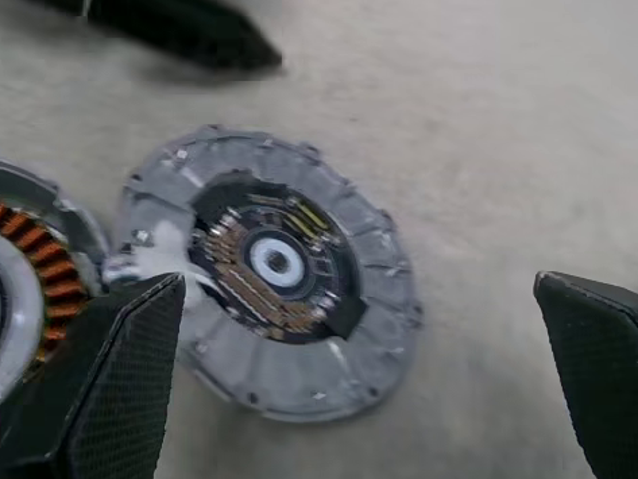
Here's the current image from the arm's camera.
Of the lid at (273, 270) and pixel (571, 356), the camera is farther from the lid at (273, 270).
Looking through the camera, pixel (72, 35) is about 18.6 cm away.
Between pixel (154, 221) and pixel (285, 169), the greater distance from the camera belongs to pixel (285, 169).
